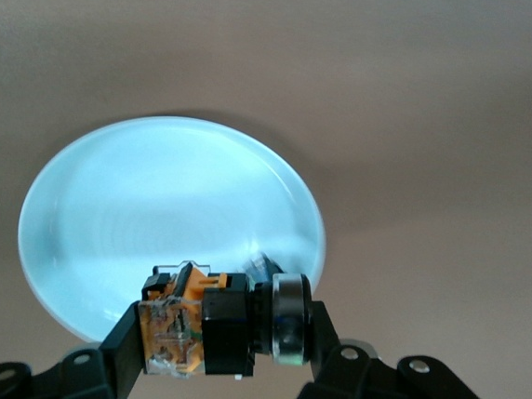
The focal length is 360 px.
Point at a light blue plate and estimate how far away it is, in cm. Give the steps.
Location: (146, 193)
Opposite edges: (20, 253), (303, 183)
Span in pixels = sqrt((303 - 20)^2 + (253 - 183)^2) = 292 px
True span ≈ 17.8 cm
Distance = focal length * true span / span in pixels = 360 * 17.8 / 292 = 21.9 cm
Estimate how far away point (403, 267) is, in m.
0.274
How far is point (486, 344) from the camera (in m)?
0.323
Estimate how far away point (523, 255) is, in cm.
27.9
